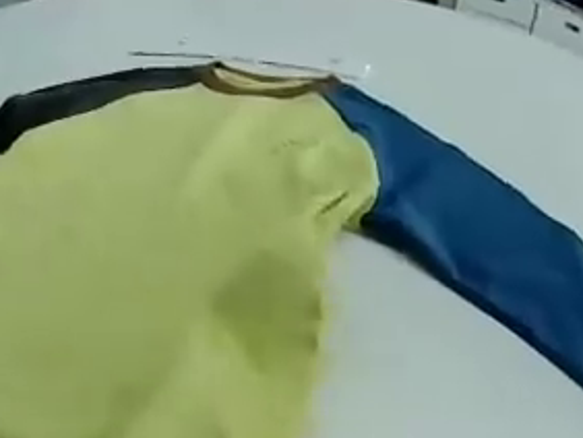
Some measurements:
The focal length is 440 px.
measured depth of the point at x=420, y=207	27.3 cm
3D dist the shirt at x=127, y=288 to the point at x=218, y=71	29.6 cm
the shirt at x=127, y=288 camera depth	21.0 cm
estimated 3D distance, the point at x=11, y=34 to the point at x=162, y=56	53.6 cm
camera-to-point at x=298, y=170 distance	29.0 cm
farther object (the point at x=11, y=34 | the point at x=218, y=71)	the point at x=11, y=34
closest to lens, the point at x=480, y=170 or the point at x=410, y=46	the point at x=480, y=170
